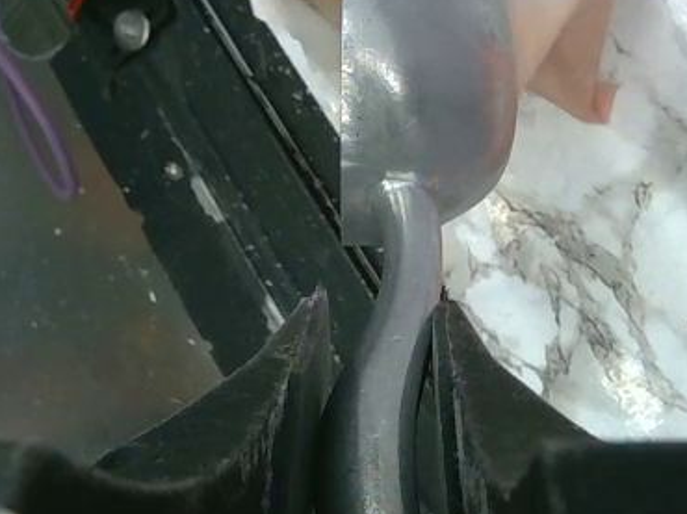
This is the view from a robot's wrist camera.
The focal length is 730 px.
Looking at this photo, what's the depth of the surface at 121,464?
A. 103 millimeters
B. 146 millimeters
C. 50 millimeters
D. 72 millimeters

D

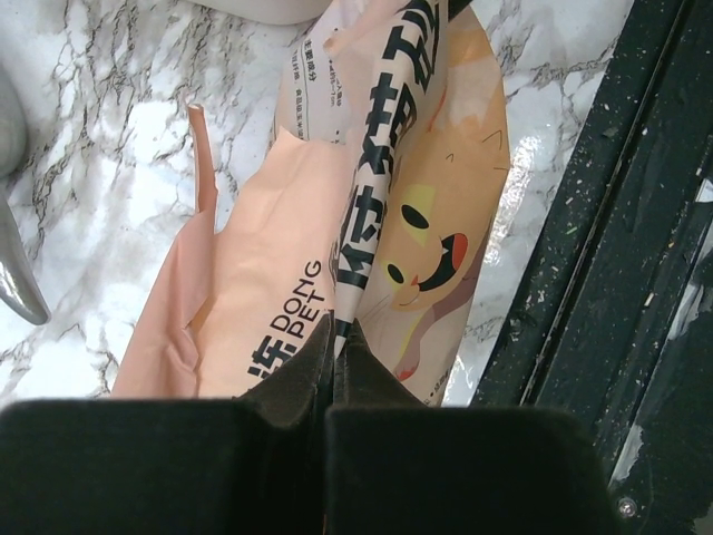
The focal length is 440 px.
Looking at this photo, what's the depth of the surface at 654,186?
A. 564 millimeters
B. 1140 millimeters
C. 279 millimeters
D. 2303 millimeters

C

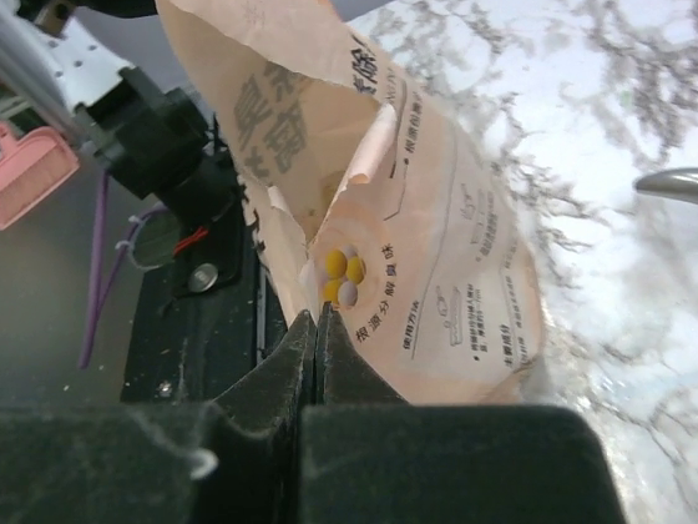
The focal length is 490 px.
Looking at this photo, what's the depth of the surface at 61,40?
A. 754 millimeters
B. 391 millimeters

B

